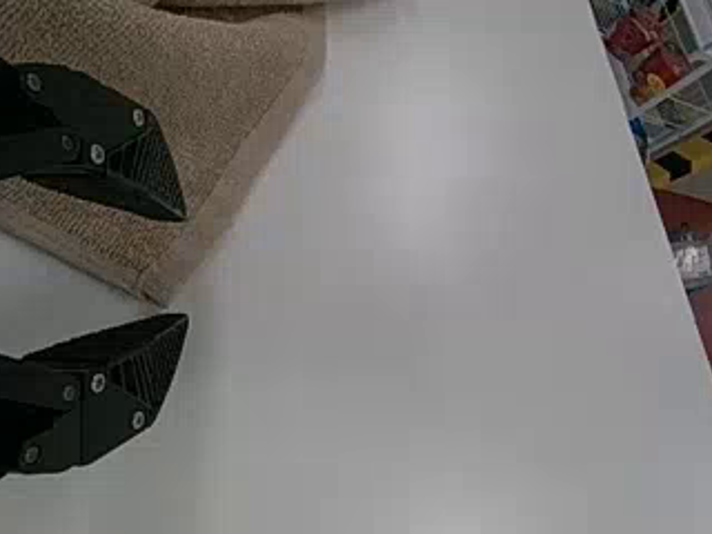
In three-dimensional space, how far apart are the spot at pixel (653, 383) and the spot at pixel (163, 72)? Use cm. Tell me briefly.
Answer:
It's about 35.7 centimeters.
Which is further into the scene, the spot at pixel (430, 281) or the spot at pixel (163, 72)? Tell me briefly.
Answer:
Probably the spot at pixel (430, 281).
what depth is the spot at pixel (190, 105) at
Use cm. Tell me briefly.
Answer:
22.3 centimeters or so.
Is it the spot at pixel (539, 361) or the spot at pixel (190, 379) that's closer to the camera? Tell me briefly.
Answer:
The spot at pixel (190, 379) is in front.
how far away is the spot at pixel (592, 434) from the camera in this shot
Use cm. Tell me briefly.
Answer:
Somewhere near 29.3 centimeters.
